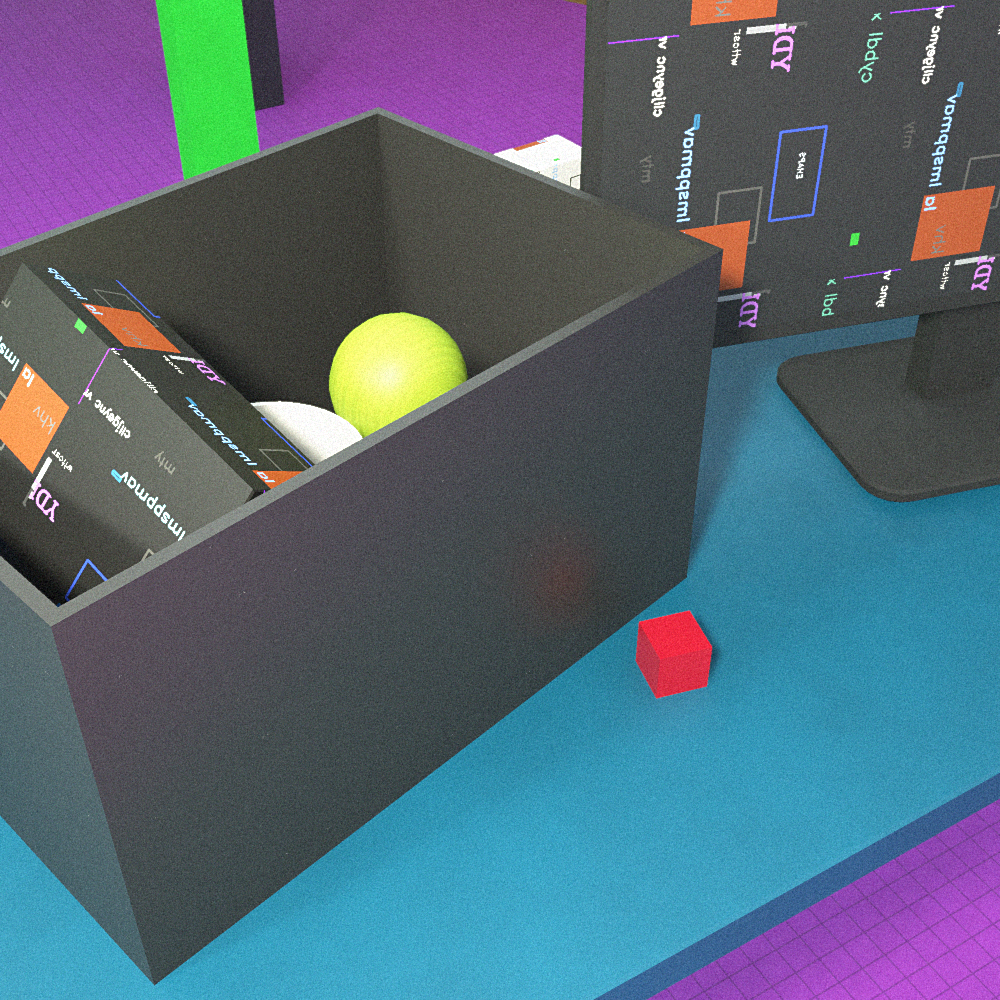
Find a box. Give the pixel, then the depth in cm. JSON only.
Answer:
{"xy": [115, 432], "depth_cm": 55.7}

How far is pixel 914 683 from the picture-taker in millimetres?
743

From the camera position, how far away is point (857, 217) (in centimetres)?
81.8

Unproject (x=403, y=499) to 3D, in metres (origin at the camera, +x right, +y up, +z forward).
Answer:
(-0.041, 0.000, 0.575)

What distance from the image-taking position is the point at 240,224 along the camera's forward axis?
0.772 metres

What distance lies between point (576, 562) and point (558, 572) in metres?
0.014

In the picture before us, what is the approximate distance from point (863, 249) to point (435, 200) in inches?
10.47

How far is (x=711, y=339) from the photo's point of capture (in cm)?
70.6

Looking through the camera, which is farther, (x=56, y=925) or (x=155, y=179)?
(x=155, y=179)

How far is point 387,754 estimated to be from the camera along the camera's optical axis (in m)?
0.655

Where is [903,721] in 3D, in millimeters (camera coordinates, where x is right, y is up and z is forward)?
(216, -118, 721)

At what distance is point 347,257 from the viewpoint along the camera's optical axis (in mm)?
845

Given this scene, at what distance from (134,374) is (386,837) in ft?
0.856

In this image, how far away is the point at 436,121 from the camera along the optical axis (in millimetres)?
3582

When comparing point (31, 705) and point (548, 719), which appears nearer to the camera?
point (31, 705)

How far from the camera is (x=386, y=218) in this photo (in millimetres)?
851

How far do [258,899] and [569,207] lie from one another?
38.9 cm
